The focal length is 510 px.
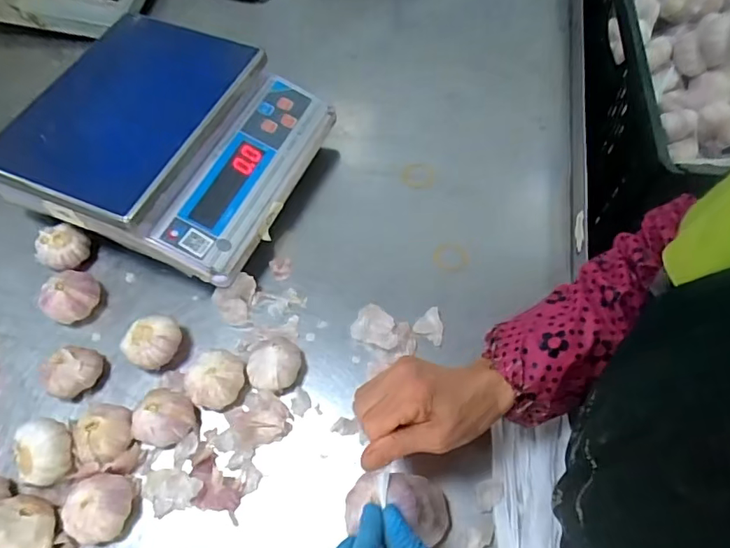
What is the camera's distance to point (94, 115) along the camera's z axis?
0.610 m

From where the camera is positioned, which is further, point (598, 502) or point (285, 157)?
point (285, 157)

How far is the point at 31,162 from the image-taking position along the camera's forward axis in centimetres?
55.6

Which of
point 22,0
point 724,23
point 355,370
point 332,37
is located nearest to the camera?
point 355,370

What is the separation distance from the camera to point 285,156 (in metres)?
0.631

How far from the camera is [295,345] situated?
1.776ft

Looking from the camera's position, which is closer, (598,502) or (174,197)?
(598,502)

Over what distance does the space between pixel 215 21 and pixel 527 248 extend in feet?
2.520

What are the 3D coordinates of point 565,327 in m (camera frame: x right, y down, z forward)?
(0.163, 0.044, 0.410)

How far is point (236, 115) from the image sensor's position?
623mm

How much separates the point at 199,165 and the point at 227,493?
0.352 m

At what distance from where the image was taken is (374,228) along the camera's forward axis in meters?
0.665

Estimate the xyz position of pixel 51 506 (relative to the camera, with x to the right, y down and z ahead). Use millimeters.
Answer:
(-290, 215, 478)

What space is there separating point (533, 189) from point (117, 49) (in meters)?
0.560

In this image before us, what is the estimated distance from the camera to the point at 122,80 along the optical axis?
63.0 centimetres

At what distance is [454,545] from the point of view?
1.511 ft

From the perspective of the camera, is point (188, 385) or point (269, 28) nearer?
point (188, 385)

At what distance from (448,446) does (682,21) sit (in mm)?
780

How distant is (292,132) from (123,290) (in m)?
0.278

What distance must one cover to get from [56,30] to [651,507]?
3.244 ft

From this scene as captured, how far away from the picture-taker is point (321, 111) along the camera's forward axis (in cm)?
66.7

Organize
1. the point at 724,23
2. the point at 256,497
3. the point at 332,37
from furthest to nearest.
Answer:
the point at 332,37
the point at 724,23
the point at 256,497

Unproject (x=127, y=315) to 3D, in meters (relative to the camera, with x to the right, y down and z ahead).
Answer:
(-0.274, 0.049, 0.597)
